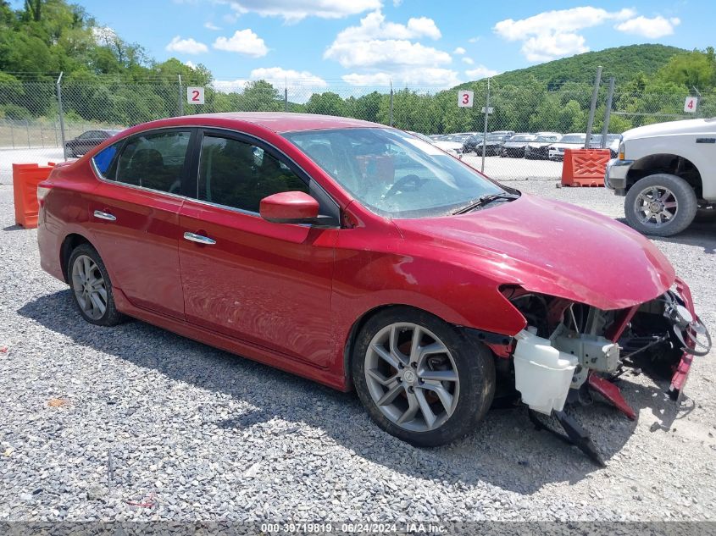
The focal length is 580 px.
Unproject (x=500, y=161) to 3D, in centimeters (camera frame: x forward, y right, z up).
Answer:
(2752, 680, 510)

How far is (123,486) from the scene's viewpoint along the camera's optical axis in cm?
266

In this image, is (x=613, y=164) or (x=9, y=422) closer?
(x=9, y=422)

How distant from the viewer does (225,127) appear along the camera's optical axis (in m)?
3.75

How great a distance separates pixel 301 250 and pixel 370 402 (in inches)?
35.9

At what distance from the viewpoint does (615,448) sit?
2990 millimetres

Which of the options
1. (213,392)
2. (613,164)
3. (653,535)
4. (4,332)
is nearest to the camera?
(653,535)

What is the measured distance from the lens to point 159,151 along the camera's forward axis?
13.5 feet

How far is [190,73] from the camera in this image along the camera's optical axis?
2685 inches

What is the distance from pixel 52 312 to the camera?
497cm

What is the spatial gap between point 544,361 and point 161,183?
2810mm

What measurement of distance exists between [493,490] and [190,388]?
1.95m

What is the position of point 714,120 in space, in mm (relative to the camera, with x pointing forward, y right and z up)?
(7738, 4790, 1980)

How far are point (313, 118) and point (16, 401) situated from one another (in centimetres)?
261

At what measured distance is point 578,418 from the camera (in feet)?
10.6

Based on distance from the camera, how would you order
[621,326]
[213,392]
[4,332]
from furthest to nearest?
1. [4,332]
2. [213,392]
3. [621,326]

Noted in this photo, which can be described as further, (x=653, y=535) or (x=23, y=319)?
(x=23, y=319)

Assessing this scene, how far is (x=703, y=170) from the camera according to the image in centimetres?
755

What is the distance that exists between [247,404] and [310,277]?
2.87 ft

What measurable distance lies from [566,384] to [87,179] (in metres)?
3.78

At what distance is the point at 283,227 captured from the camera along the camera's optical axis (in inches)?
130

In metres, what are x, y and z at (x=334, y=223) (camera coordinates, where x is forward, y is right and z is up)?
(3.12, -0.13, 0.24)
